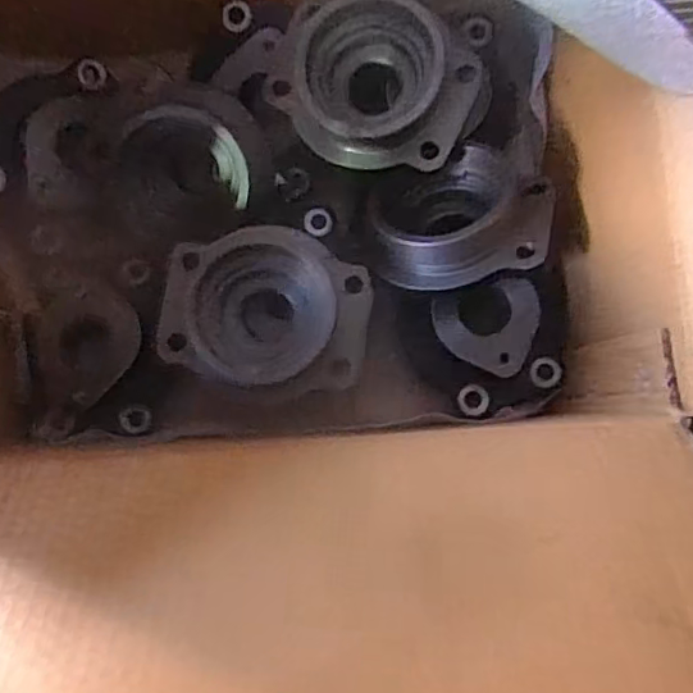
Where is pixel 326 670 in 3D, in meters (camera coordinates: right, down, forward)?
(-0.006, 0.101, 0.222)

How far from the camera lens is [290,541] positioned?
25.8 centimetres

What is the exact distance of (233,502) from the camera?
27.2 cm

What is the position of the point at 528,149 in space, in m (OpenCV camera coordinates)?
(0.120, -0.130, 0.474)

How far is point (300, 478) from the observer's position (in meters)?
0.280

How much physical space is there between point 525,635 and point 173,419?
28.3 centimetres

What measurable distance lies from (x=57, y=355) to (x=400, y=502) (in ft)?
0.902

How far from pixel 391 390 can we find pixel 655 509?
0.744 ft

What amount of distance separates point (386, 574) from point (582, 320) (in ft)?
0.788

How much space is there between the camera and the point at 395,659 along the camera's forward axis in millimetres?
224

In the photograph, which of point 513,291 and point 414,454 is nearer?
point 414,454

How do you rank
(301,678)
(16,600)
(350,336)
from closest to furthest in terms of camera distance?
1. (301,678)
2. (16,600)
3. (350,336)

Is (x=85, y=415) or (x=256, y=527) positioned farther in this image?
(x=85, y=415)

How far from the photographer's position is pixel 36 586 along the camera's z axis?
0.247 metres

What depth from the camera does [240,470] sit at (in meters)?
0.286

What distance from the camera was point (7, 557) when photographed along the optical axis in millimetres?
257

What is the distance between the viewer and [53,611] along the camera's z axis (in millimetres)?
239

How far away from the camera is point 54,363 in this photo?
1.461 feet

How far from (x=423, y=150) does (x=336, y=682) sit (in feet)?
1.007

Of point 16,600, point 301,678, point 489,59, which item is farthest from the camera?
point 489,59

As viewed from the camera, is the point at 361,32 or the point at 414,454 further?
the point at 361,32

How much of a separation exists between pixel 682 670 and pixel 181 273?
12.57 inches

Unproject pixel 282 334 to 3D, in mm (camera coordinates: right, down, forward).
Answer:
(-38, -7, 427)
